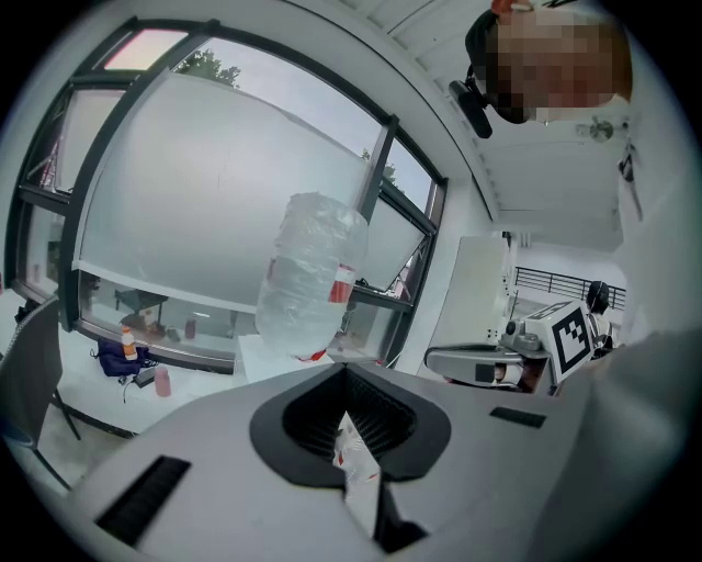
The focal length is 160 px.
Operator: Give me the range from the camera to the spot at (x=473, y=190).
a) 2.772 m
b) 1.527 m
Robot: b
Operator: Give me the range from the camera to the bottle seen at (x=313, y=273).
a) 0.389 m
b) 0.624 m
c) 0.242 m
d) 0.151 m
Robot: a
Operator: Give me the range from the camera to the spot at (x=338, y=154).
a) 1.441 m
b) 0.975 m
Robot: b
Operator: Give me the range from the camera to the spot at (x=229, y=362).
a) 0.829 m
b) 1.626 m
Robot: a
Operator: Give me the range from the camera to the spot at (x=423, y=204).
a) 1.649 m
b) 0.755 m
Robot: a
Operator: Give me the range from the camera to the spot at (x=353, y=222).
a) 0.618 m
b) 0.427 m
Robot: b
